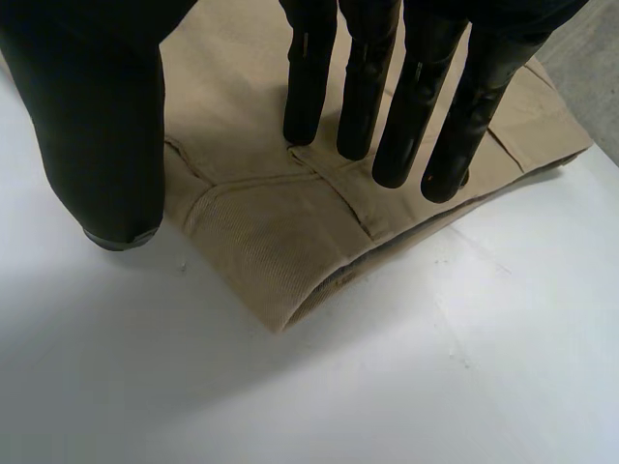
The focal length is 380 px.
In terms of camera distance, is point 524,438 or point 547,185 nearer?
point 524,438

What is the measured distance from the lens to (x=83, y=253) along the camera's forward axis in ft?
0.344

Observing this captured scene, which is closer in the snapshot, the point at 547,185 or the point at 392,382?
the point at 392,382

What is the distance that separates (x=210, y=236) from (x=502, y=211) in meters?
0.204

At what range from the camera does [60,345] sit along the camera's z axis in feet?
0.297

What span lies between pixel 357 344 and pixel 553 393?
0.345 feet

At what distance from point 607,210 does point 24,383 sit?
455 mm

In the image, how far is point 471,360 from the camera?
0.510 ft

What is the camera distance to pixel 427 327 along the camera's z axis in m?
0.154

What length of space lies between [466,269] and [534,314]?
4.7cm

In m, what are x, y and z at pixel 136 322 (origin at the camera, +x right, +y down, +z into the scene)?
(-0.045, 0.025, 0.102)

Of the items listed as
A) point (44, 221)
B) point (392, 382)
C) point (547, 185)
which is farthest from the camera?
point (547, 185)

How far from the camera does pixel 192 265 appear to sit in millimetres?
119

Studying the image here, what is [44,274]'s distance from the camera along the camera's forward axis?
9.7 cm

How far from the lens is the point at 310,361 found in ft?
0.394

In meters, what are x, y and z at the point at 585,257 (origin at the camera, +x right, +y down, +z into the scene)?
(0.203, 0.021, 0.274)

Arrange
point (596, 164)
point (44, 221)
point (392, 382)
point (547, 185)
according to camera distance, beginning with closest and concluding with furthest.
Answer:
point (44, 221) < point (392, 382) < point (547, 185) < point (596, 164)

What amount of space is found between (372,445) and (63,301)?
0.096 meters

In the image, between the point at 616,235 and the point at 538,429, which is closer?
the point at 538,429

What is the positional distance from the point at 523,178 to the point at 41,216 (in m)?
0.315

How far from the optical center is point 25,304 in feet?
0.300

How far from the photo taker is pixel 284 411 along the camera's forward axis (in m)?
0.108

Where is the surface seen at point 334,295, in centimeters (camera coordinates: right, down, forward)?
(1.0, 2.4, 13.6)
